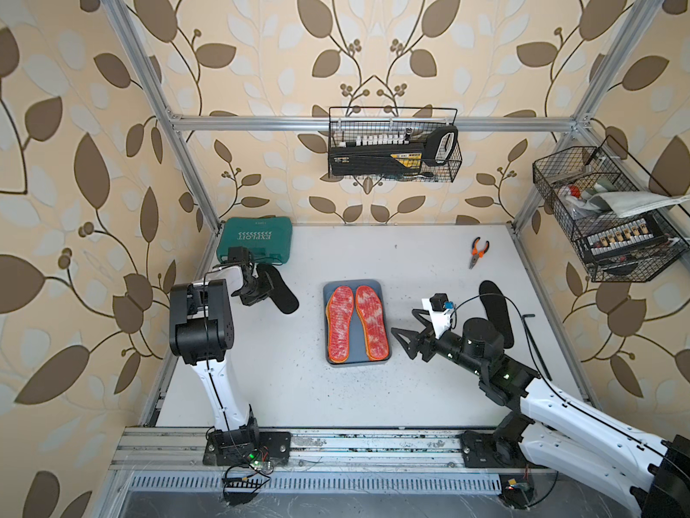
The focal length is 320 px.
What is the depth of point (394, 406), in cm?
82.9
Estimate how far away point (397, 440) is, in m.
0.772
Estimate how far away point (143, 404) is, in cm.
86.3
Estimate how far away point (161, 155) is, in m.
0.938
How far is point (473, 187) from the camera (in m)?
1.122
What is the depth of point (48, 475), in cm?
60.2
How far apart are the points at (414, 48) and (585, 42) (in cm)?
42.3
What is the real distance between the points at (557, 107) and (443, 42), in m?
0.400
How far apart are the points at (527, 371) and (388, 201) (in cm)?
75.2
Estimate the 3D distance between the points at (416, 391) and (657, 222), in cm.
65.9
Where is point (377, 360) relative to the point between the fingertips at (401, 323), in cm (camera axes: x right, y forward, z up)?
-4.8, 11.7, -12.7
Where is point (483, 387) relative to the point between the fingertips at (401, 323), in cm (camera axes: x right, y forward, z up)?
13.0, -15.6, -9.0
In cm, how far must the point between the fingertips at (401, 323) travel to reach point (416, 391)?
22.3
